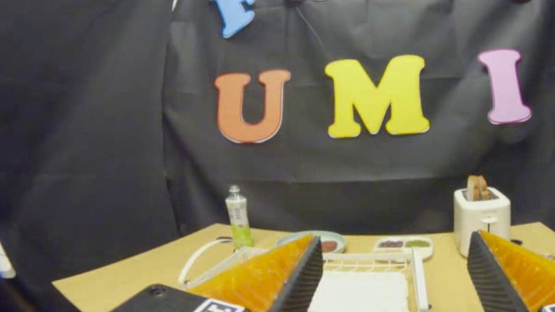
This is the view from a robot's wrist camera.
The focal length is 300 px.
From the viewpoint of this photo, the small bottle at (238, 215) is 0.84 m away.
In the real scene, the spot at pixel (252, 33) and the spot at pixel (237, 105) are separated by 0.33 m, point to point.
The estimated depth of the toaster at (482, 217) from the camera is 0.55 m.
